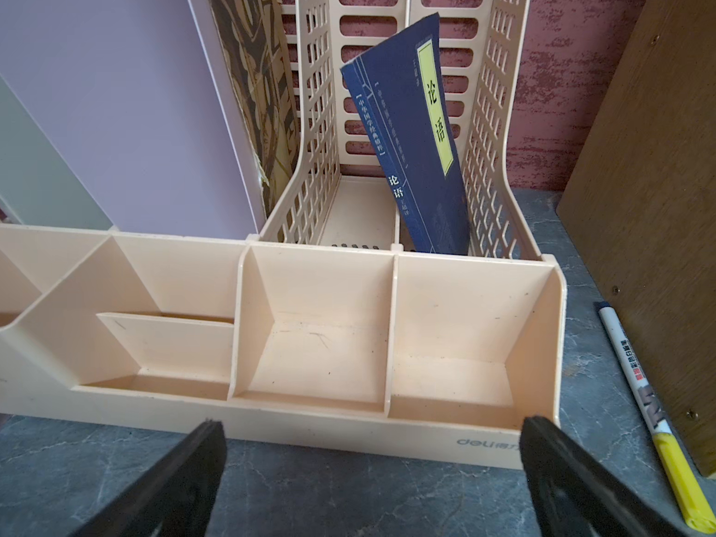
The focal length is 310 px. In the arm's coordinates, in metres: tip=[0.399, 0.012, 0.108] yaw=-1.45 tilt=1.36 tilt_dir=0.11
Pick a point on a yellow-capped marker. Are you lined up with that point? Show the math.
Yellow-capped marker: at (698, 515)
Where the gripper would land if lowered straight down: (369, 526)
Offset right in the image ≈ 0.165 m
Offset up in the image ≈ 0.001 m
Image right, in the arm's axes = (cos(yaw), sin(yaw)) = (cos(-1.45), sin(-1.45)) = (0.121, -0.993)
Image up, in the arm's axes = (-sin(yaw), cos(yaw)) = (0.993, 0.121)
Move = offset right * image right + offset up * image up = 0.165 * (0.121, -0.993) + 0.001 * (0.993, 0.121) = (0.021, -0.164) m
Target = tip + move = (0.399, 0.012) + (0.021, -0.164) = (0.420, -0.152) m
Length of the move = sqrt(0.021^2 + (-0.164)^2) = 0.165 m
Lined up (within 0.02 m)? 0.165 >= 0.02, so no
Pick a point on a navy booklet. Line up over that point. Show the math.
Navy booklet: at (393, 76)
Where the gripper would land if lowered straight down: (369, 526)
Offset right in the image ≈ 0.012 m
Offset up in the image ≈ 0.168 m
Image right, in the arm's axes = (cos(yaw), sin(yaw)) = (cos(-1.45), sin(-1.45)) = (0.121, -0.993)
Image up, in the arm's axes = (-sin(yaw), cos(yaw)) = (0.993, 0.121)
Move = offset right * image right + offset up * image up = 0.012 * (0.121, -0.993) + 0.168 * (0.993, 0.121) = (0.168, 0.008) m
Target = tip + move = (0.399, 0.012) + (0.168, 0.008) = (0.567, 0.020) m
Length of the move = sqrt(0.168^2 + 0.008^2) = 0.168 m
Lined up before the move (within 0.02 m)? 0.168 >= 0.02, so no
